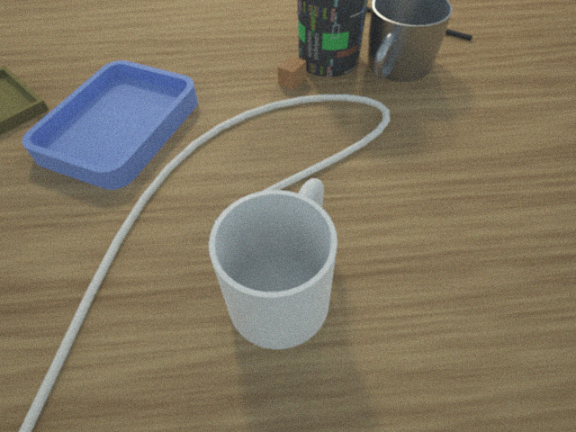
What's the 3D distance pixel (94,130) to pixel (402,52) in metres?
0.316 m
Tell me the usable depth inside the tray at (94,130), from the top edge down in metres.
0.016 m
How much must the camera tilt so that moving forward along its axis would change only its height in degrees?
37 degrees
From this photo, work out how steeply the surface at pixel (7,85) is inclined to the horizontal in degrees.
0 degrees
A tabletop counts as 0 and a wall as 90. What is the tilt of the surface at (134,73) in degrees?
89 degrees
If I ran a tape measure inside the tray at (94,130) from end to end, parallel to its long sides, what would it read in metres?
0.132 m
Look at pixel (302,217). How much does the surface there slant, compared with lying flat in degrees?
90 degrees
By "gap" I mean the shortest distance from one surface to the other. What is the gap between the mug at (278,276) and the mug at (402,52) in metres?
0.174 m
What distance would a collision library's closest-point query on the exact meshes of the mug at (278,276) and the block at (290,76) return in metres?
0.179 m
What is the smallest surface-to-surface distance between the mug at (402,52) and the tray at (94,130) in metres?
0.180 m
